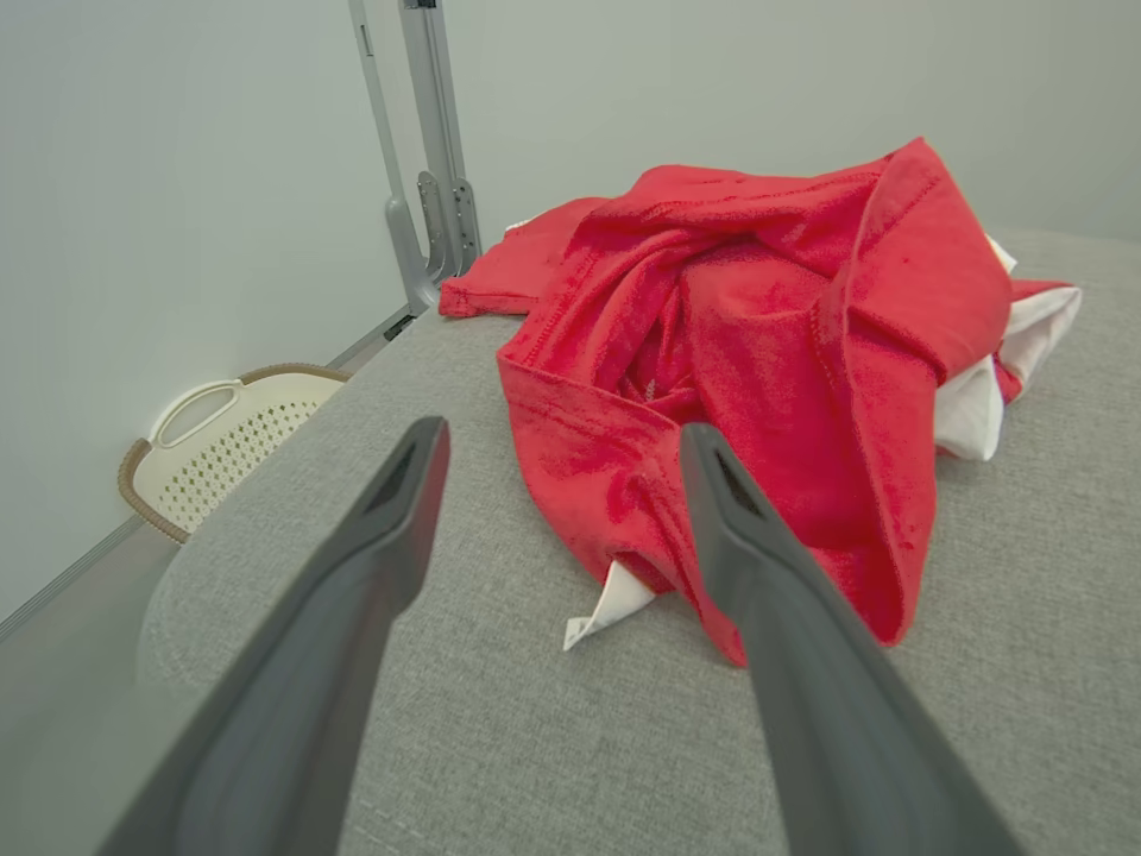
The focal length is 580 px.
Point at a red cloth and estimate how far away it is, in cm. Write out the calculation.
Location: (755, 304)
Endpoints: (544, 514), (1010, 284)
Span in the image = √((1010 − 544)² + (514 − 284)²) = 520 px
Actual span ≈ 16.8 cm
Depth = focal length × actual span ÷ span in the image = 580 × 16.8 ÷ 520 = 18.7 cm
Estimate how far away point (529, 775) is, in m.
0.164
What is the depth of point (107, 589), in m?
0.531
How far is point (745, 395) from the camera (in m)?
0.194
